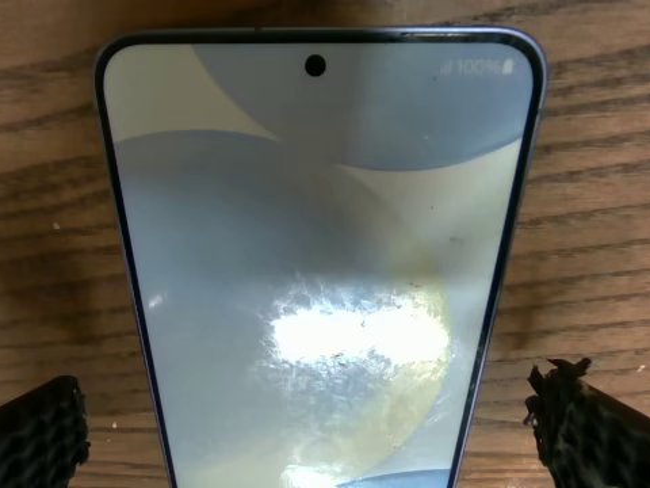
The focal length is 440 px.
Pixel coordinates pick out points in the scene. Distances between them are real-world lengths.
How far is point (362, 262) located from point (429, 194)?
0.02 metres

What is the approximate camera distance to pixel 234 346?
0.312ft

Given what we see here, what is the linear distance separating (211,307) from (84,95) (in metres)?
0.05

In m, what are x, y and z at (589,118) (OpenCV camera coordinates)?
(0.050, -0.024, 0.085)

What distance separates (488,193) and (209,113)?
0.05 meters

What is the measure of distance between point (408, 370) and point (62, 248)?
8.1 centimetres

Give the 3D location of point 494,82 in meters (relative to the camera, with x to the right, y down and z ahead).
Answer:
(0.028, -0.026, 0.073)

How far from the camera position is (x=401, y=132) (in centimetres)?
7.6

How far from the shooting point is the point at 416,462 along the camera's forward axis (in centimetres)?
11.2

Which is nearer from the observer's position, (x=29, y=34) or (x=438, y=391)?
(x=29, y=34)

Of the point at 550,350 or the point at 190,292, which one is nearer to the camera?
the point at 190,292

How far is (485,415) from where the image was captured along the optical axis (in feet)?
0.39

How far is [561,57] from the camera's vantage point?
8.0cm

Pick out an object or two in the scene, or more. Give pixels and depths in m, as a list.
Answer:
- phone (318,273): 0.088 m

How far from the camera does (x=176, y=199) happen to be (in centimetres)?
8.0

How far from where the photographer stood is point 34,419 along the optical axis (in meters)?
0.08

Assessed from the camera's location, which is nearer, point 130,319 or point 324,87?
point 324,87

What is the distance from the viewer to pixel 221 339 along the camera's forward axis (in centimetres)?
9.4
